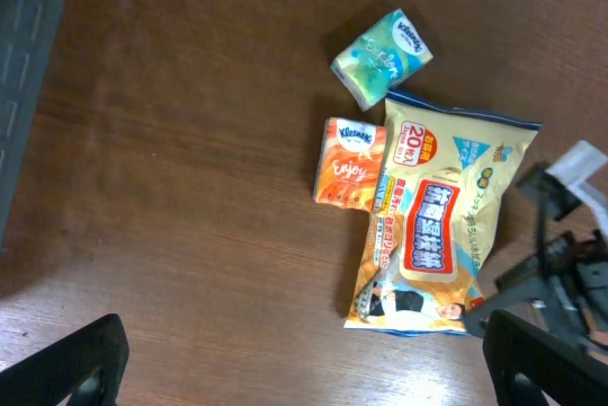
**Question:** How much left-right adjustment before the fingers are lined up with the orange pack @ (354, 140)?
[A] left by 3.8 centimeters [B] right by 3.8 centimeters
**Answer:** B

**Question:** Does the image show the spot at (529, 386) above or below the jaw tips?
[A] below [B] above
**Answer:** A

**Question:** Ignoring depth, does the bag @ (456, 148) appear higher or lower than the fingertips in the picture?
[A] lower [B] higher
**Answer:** B

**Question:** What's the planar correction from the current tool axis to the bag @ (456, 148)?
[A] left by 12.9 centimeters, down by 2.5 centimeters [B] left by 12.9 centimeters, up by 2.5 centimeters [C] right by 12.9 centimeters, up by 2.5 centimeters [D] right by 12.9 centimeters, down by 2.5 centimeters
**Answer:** D

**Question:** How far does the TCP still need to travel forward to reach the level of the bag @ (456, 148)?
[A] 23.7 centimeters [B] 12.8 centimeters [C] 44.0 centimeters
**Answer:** A

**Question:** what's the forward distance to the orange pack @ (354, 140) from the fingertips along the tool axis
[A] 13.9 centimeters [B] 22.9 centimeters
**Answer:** B

